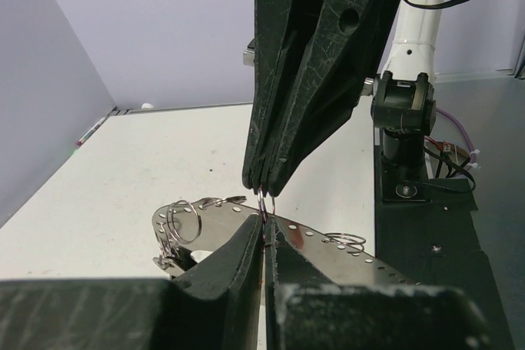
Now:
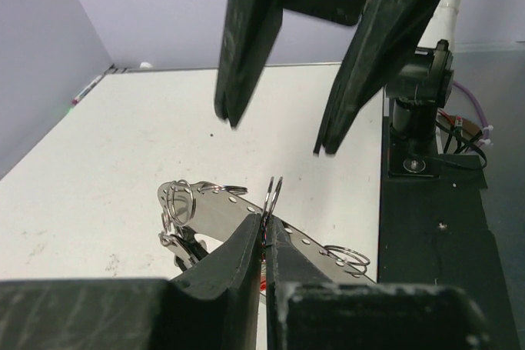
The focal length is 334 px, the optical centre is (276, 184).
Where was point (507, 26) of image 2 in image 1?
[486, 56]
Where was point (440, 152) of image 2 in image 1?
[431, 177]
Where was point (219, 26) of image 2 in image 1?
[216, 67]
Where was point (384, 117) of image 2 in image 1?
[375, 146]
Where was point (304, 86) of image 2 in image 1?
hidden
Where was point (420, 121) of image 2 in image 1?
[408, 149]
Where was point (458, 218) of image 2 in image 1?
[451, 240]
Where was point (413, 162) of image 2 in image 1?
[405, 188]
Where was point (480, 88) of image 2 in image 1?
[465, 115]
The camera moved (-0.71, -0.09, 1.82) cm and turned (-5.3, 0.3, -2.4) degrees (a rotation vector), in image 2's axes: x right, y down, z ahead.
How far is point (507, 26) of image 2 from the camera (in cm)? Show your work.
In image 1: (486, 56)
Lens distortion: small
With the camera's turn undone = (486, 56) rotated by (5.3, -0.3, 2.4) degrees = (498, 29)
Shift in x = 498 − 507 = -9 px, too small to triangulate
Depth by eye ≈ 64.9 cm
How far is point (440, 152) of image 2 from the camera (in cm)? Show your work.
In image 1: (431, 177)
Lens distortion: small
With the camera's turn undone = (431, 177) rotated by (5.3, -0.3, 2.4) degrees = (431, 153)
Shift in x = 431 − 440 = -9 px, too small to triangulate
Depth by eye ≈ 50.0 cm
